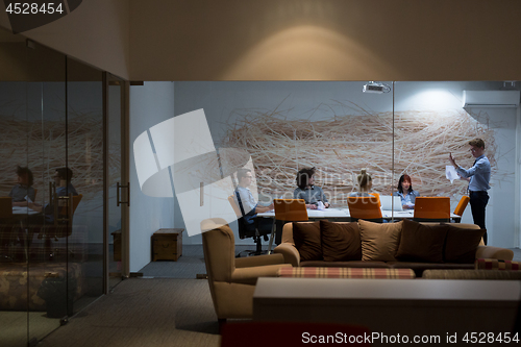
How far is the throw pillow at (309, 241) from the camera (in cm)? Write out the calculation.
Edges: (307, 222), (307, 260)
True size ≈ 38.9 cm
Apparent size = 260 - 222 = 38 px
Focal length ≈ 460 px
Distance from the camera = focal length · true size / apparent size = 460 · 38.9 / 38 = 470.9 cm
